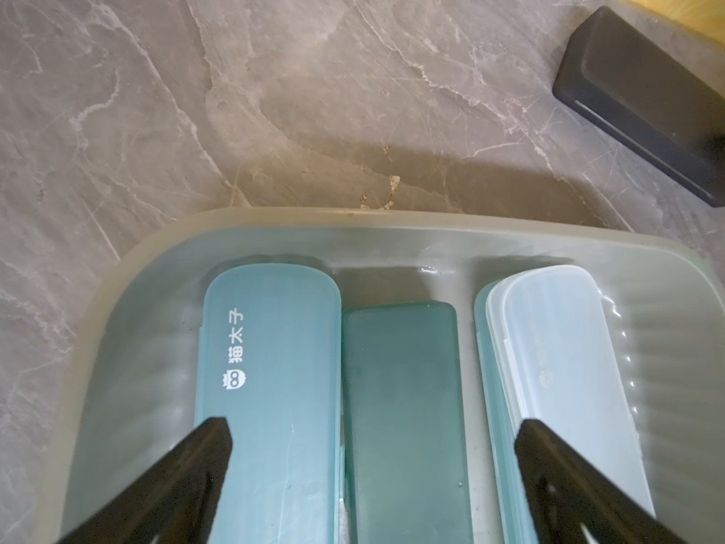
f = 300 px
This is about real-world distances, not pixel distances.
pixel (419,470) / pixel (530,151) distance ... 0.23 m
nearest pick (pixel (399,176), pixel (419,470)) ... pixel (419,470)
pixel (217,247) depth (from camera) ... 0.14 m
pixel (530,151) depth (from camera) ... 0.24 m
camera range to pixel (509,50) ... 0.25 m
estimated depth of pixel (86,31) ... 0.18 m
